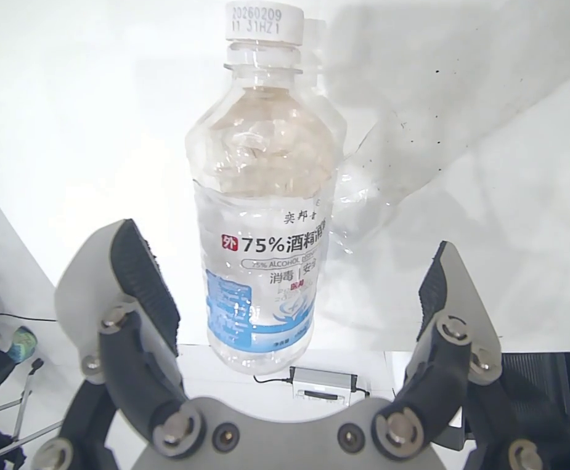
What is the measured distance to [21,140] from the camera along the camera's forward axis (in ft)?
0.628

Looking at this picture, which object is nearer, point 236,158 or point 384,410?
point 384,410

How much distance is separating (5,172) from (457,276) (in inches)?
11.63

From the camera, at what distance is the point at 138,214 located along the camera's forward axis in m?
0.205

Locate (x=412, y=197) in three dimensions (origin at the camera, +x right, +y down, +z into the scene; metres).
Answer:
(0.071, -0.021, 0.161)

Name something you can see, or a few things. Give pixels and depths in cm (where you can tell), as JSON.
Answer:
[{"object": "white table", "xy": [62, 56], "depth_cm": 15.6}, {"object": "clear bottle", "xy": [262, 211]}]

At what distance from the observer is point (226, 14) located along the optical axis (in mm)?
132

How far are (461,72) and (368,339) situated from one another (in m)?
0.188

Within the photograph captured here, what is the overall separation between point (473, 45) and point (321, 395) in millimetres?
1311

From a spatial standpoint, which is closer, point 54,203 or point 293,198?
point 293,198

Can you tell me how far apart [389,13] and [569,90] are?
0.292ft

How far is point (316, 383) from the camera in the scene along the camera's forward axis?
1.168 m

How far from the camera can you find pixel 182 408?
64 millimetres

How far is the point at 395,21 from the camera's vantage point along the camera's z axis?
0.121 meters

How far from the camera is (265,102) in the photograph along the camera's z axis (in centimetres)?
10.1

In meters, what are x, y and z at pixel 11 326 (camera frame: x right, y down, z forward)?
(-1.574, 0.525, 1.636)

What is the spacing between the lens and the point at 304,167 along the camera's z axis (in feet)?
0.339

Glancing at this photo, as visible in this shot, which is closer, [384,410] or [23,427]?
[384,410]
